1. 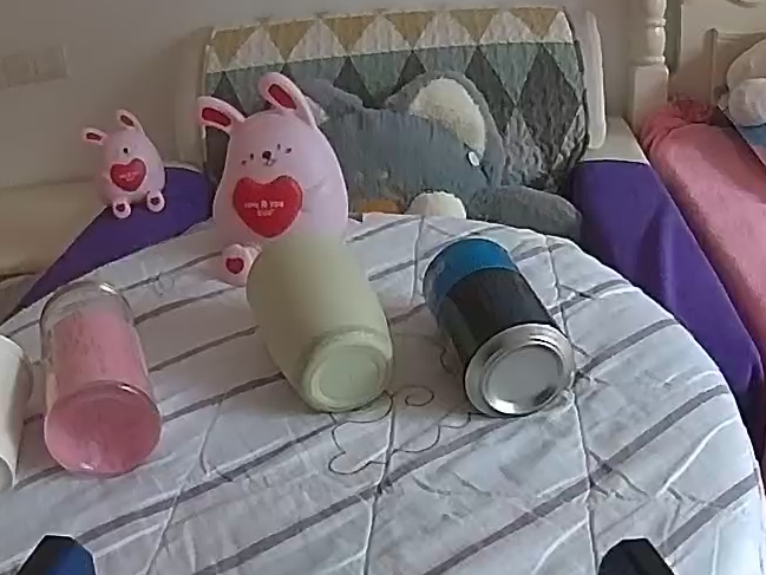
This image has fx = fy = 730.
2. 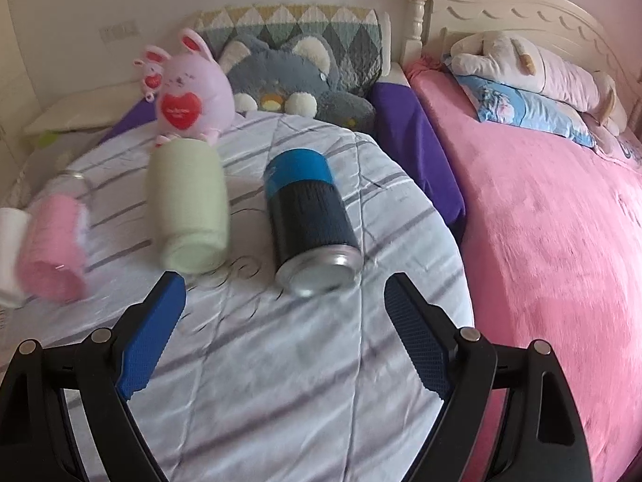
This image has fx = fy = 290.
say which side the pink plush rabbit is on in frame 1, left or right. left
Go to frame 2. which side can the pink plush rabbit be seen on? left
